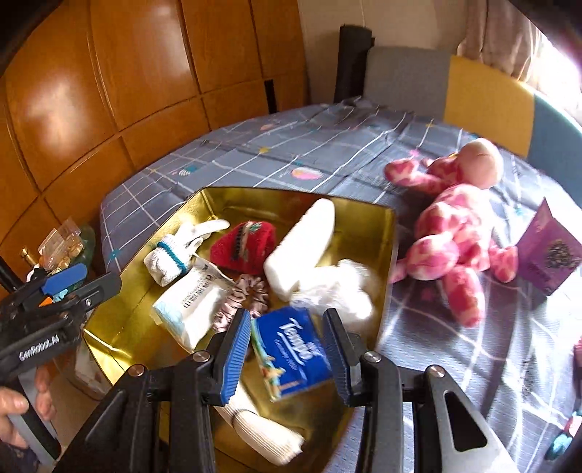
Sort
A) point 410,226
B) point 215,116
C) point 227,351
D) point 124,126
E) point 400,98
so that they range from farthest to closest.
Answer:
point 215,116, point 400,98, point 124,126, point 410,226, point 227,351

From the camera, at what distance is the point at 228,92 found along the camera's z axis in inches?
31.89

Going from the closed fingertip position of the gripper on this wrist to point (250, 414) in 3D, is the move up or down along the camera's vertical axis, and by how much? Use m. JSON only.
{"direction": "down", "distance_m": 0.070}

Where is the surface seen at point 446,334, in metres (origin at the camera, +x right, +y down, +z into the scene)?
(0.159, 0.080, 0.169)

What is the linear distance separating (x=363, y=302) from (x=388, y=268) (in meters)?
0.038

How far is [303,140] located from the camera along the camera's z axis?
0.523m

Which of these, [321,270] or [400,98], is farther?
[400,98]

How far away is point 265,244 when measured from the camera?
0.220 metres

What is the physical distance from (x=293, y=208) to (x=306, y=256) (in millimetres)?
99

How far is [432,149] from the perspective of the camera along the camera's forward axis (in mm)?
434

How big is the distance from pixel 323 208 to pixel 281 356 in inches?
5.41

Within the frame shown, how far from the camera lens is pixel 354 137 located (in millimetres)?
479

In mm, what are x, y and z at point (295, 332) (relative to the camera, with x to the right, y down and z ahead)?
(8, 61, 168)

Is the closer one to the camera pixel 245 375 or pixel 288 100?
pixel 245 375

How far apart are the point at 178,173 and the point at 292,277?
0.493 metres

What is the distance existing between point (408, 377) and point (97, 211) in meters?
0.972

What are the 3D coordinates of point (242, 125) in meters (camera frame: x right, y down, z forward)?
(-0.158, -0.471, 0.711)

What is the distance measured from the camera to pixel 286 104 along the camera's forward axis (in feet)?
3.495

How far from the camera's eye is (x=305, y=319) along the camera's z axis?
174 millimetres

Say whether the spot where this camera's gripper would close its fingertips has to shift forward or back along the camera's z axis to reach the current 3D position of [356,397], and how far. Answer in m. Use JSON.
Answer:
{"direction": "back", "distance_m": 0.065}

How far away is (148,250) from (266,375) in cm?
21.3

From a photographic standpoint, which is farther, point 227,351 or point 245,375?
point 245,375

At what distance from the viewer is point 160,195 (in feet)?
1.444

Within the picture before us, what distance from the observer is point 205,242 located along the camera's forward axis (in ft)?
0.950

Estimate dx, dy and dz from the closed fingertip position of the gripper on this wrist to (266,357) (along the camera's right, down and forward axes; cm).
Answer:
(-1.6, 4.3, 3.0)

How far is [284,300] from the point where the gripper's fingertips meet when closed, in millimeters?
82

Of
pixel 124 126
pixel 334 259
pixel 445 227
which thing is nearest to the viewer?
pixel 445 227
